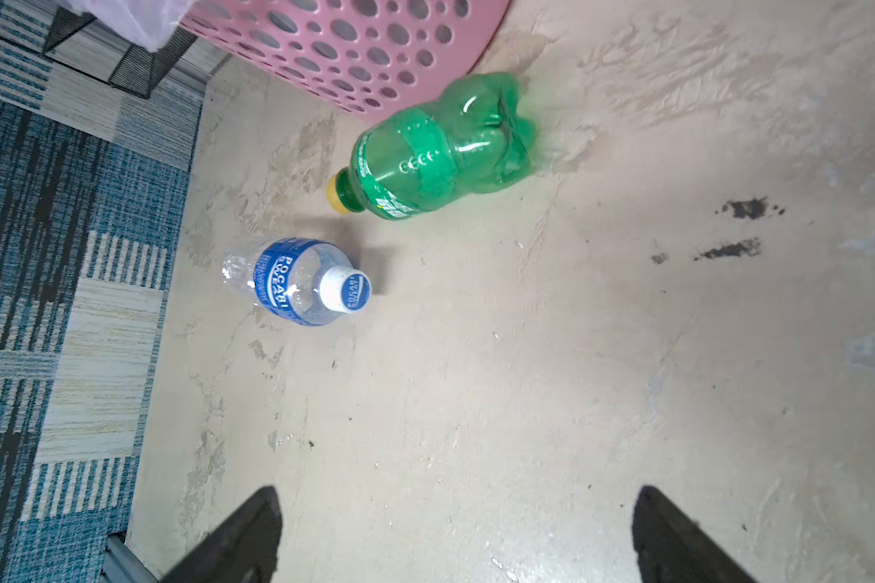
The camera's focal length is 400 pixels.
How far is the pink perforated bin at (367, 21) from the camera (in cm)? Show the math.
Physical size ≈ 18.1 cm
Edges: (191, 32), (494, 32)
Size in the image = 494 - 191 = 303 px
Depth = focal length × physical size / size in the image = 400 × 18.1 / 303 = 23.9 cm
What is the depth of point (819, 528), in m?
0.140
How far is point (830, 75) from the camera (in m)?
0.160
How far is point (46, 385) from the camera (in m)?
0.561
